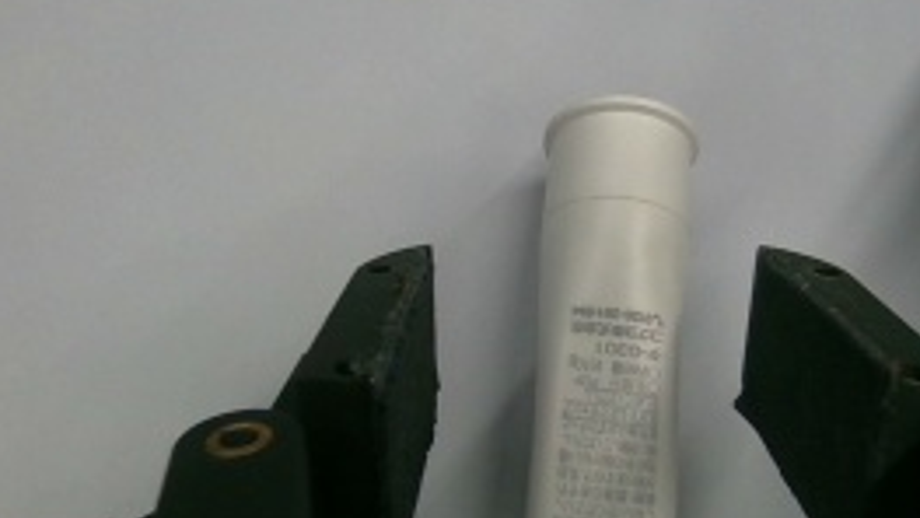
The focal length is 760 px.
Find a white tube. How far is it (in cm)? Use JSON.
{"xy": [610, 400], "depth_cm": 10.6}
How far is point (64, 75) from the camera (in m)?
0.16
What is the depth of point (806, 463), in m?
0.08
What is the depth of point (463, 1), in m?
0.17
